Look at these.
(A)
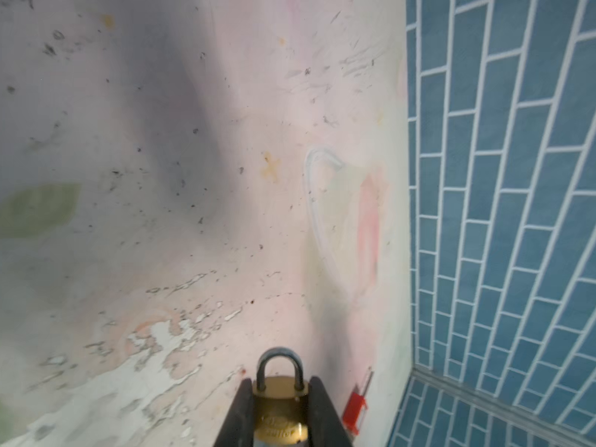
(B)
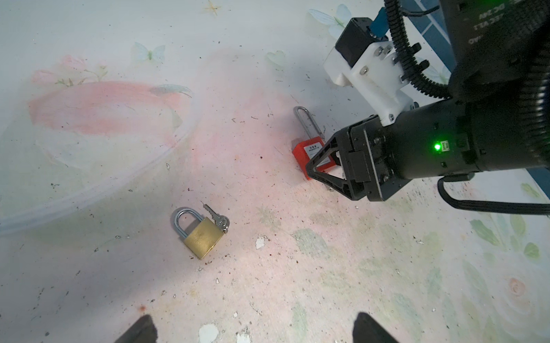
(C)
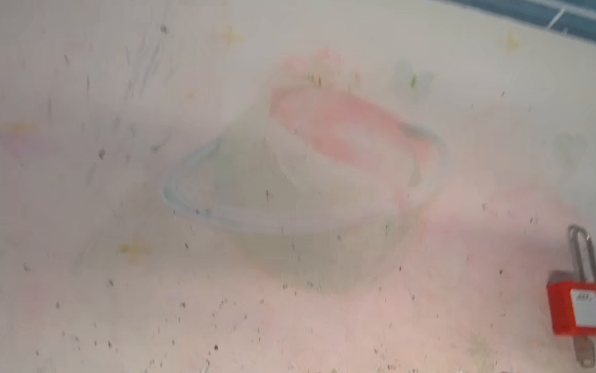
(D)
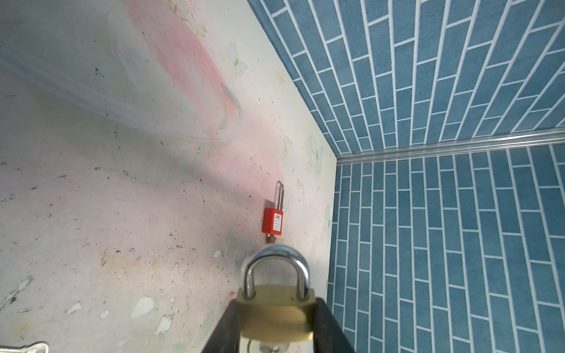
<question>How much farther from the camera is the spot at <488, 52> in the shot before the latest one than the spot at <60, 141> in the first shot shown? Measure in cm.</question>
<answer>33.3 centimeters</answer>
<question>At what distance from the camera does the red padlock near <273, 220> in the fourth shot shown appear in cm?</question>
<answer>37.1 centimeters</answer>
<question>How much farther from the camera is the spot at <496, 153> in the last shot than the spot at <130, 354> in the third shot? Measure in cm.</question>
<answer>36.4 centimeters</answer>
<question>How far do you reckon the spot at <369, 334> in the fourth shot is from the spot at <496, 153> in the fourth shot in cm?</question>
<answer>66.3 centimeters</answer>
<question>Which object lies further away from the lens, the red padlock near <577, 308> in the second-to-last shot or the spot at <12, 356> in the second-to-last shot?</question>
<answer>the red padlock near <577, 308> in the second-to-last shot</answer>
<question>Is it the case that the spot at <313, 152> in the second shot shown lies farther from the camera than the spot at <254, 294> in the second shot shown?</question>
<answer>yep</answer>
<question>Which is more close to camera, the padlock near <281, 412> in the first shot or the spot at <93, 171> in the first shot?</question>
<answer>the padlock near <281, 412> in the first shot</answer>
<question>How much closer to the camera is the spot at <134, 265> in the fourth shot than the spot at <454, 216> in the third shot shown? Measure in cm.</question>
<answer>13.5 centimeters</answer>
